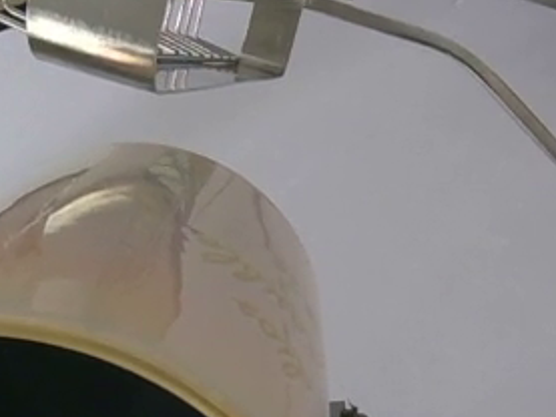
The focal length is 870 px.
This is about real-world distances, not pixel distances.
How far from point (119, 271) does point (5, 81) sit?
0.587 metres

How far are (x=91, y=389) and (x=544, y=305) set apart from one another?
515mm

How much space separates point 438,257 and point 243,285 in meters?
0.526

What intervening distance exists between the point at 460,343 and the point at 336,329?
0.094 meters

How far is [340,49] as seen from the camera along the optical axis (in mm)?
638

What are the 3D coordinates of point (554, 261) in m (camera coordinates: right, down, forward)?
(0.205, 0.040, 0.631)

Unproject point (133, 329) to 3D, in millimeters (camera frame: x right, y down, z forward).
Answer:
(-16, 14, 97)

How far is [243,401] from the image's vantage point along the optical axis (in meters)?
0.099

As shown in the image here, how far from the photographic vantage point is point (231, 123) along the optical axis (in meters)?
0.644

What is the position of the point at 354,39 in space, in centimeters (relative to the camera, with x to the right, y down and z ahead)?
(5.6, -11.9, 63.7)

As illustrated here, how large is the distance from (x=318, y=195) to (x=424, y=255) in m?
0.090

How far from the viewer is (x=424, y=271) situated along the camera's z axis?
2.090 ft

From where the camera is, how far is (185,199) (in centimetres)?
14.3

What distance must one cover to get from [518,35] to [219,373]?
0.581m

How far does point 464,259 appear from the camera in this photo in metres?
0.635

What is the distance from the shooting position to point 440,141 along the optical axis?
63.4cm

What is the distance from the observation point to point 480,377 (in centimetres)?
63.6

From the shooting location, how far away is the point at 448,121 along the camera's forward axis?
63.4 cm
